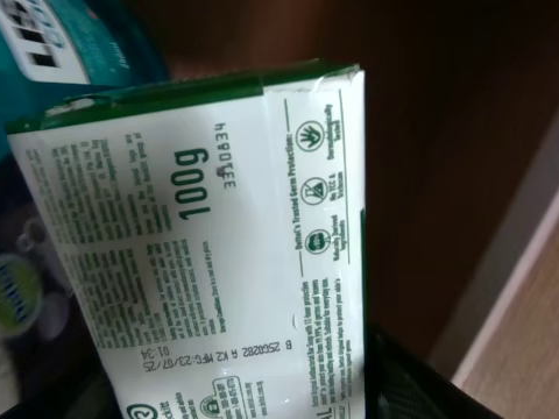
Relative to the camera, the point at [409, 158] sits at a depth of 17 cm.
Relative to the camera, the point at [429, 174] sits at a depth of 17 cm.
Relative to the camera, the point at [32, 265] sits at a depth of 11 cm.
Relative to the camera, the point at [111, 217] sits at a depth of 5 cm.
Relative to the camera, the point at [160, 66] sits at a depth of 15 cm.
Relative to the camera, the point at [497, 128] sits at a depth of 16 cm.
